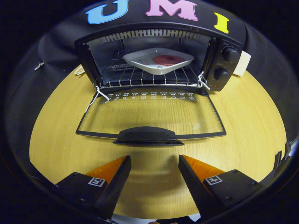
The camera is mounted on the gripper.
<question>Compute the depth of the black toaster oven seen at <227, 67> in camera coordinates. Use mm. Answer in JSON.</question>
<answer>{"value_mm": 151}</answer>
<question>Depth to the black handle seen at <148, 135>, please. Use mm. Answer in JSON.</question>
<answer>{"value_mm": 146}</answer>
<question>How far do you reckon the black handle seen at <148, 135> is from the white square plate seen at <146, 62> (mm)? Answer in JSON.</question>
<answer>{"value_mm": 178}</answer>
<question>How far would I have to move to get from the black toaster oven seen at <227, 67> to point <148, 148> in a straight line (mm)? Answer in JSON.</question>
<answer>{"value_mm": 255}</answer>
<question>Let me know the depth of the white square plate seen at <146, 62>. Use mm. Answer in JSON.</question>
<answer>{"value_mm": 204}</answer>
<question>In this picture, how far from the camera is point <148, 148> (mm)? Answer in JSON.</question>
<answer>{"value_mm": 173}</answer>
